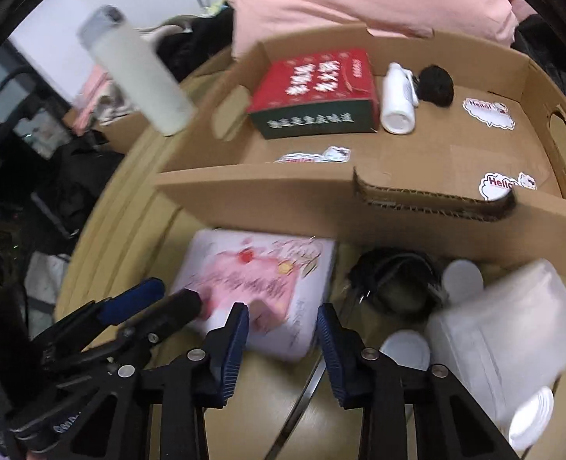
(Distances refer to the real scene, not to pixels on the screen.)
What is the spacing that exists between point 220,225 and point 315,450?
0.167 m

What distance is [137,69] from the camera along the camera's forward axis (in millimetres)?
203

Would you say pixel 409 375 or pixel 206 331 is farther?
pixel 206 331

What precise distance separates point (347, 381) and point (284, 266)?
0.080 m

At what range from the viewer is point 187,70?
406 millimetres

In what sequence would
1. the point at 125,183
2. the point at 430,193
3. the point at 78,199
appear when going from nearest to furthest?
the point at 430,193, the point at 125,183, the point at 78,199

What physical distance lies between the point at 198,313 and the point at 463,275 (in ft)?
0.510

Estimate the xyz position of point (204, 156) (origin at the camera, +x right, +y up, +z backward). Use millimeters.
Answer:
(-60, 58, -174)

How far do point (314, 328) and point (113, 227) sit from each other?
28.7cm

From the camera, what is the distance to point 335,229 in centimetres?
13.1

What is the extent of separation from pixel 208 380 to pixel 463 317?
4.01 inches

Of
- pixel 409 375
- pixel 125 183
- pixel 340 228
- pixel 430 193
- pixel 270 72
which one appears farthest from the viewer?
pixel 125 183

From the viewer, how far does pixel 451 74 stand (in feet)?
0.548

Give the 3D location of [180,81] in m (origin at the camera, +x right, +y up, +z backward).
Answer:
(-0.215, 0.321, -0.407)

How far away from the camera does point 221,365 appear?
70 millimetres

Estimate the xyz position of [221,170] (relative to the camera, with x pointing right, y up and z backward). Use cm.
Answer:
(-3.0, 2.9, -11.4)

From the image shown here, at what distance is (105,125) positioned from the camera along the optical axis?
0.514 meters

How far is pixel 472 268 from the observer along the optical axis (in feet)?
0.342

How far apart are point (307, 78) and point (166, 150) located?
8.10 inches

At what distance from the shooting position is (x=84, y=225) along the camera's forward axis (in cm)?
52.5

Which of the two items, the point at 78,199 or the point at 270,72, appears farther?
the point at 78,199

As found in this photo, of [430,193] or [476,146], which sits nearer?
[430,193]

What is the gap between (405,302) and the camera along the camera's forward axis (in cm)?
11.3
